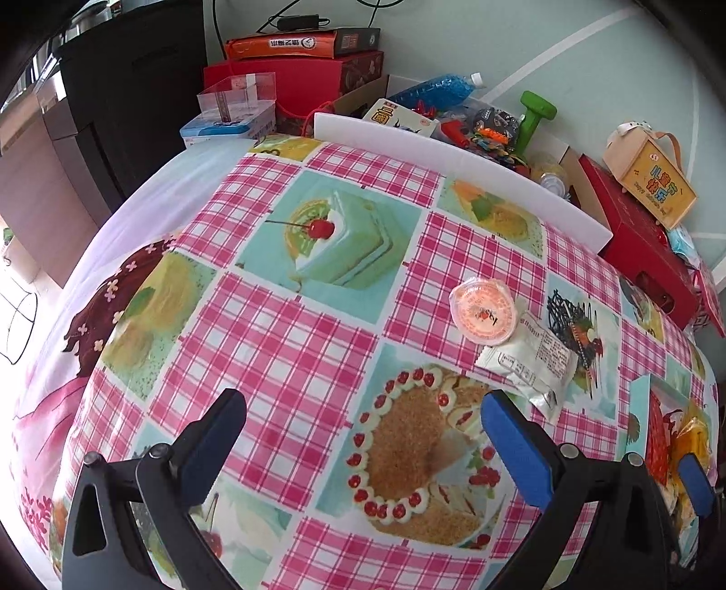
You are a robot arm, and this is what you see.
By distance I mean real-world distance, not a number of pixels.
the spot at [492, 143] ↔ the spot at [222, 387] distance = 20.0 inches
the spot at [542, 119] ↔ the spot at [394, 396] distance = 23.3 inches
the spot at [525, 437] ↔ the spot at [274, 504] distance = 5.3 inches
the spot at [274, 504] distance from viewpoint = 5.0 inches
